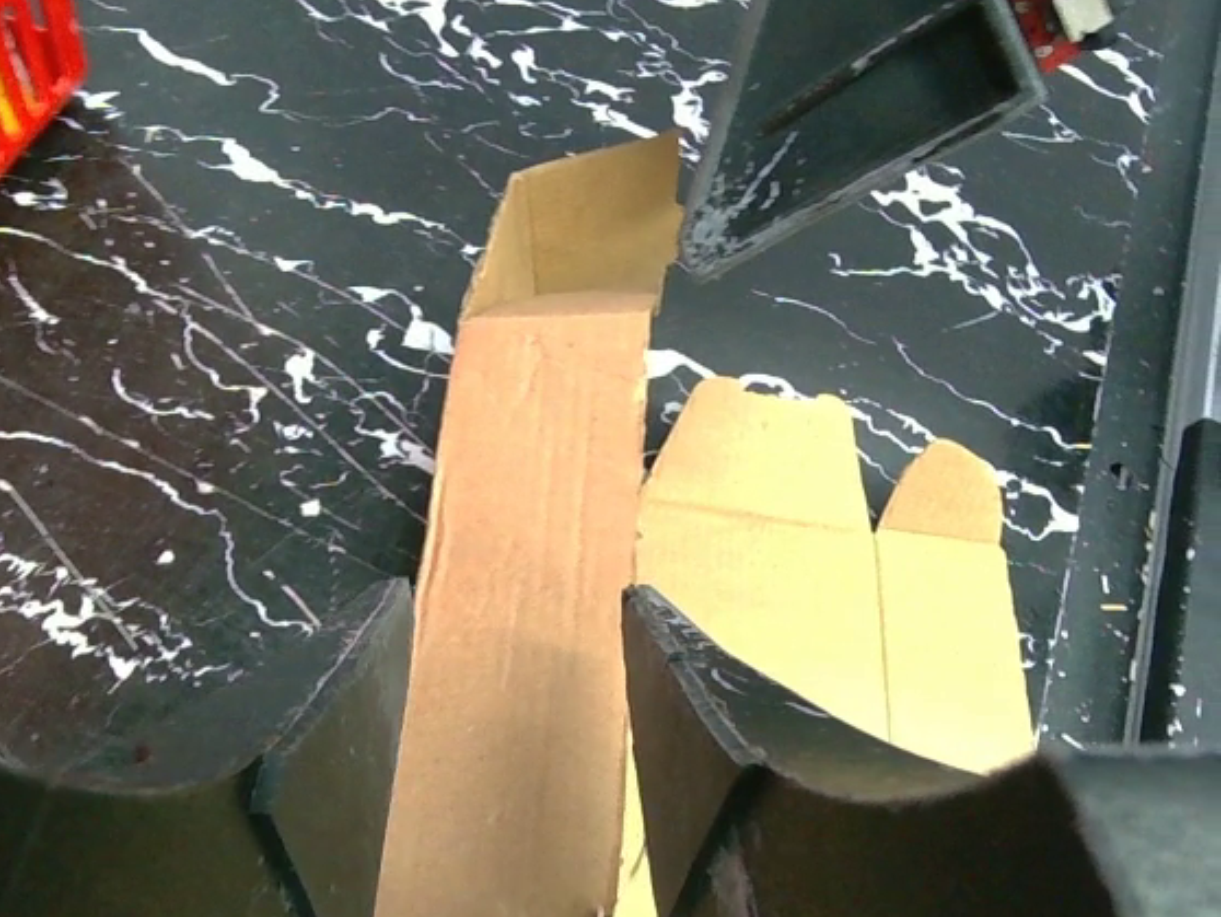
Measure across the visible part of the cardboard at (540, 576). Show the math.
True size: about 4.4 cm
Endpoints: (424, 562), (621, 586)
Size in pixels = sqrt((621 - 424)^2 + (586 - 562)^2) = 198 px
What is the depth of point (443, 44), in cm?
38.6
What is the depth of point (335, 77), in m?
0.37
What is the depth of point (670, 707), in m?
0.10
